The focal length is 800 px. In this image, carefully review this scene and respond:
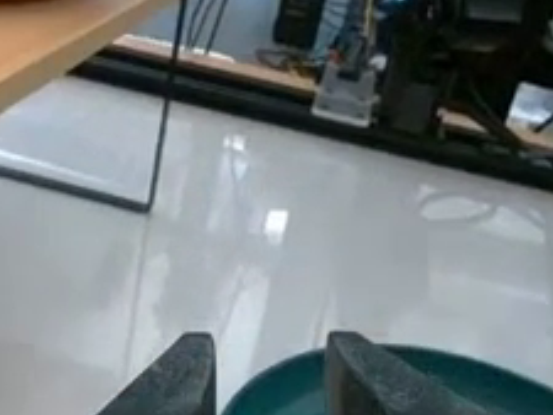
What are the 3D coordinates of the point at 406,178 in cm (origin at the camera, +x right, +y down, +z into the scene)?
(10.1, -2.3, 64.6)

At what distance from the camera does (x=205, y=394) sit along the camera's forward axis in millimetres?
85

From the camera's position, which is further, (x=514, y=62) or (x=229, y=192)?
(x=514, y=62)

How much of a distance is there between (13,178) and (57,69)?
0.793ft

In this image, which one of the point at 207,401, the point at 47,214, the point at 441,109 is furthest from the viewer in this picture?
the point at 441,109

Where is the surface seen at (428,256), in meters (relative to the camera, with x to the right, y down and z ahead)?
(0.097, 0.033, 0.531)

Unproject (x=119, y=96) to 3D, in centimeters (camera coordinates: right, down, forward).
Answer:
(-13.8, -9.5, 68.5)

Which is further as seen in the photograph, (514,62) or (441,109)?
(514,62)

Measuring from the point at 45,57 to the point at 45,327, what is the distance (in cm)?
15.5

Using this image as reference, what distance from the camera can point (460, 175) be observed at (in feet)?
2.214

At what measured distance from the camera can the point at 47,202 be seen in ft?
1.608

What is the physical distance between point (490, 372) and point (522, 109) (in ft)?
2.219

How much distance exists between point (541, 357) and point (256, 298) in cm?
15.9

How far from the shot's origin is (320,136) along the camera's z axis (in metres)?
0.695

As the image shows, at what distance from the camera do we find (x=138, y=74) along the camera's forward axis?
2.347ft

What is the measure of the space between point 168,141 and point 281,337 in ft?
0.832

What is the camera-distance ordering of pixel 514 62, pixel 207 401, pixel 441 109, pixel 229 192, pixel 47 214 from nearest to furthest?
pixel 207 401, pixel 47 214, pixel 229 192, pixel 441 109, pixel 514 62

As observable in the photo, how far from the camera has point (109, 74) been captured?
71.8 cm

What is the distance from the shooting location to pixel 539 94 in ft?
3.320

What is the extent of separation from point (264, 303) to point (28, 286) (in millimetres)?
128

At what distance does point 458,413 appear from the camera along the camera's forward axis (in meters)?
0.080

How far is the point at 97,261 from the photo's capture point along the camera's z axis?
43.9 cm

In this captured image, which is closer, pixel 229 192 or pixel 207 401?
pixel 207 401
